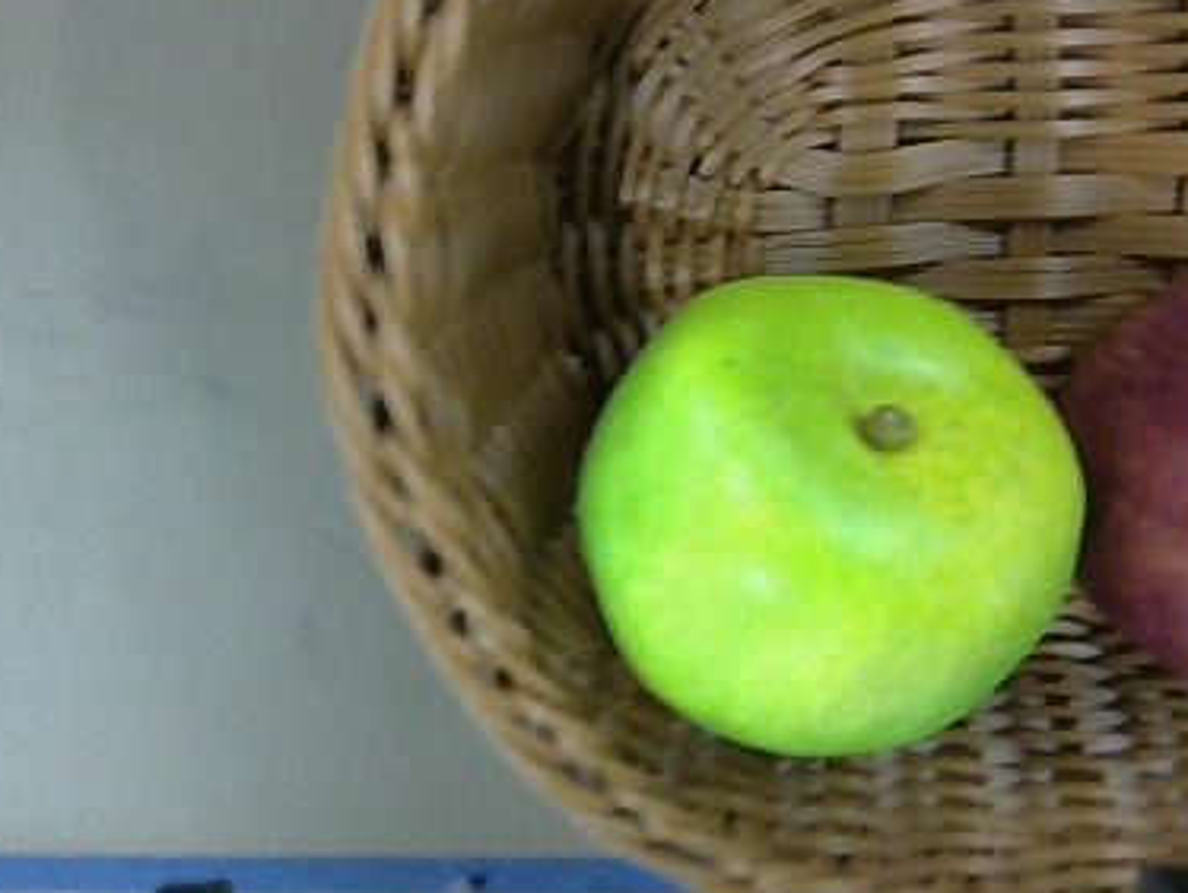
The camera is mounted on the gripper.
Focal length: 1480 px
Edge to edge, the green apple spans eight centimetres.
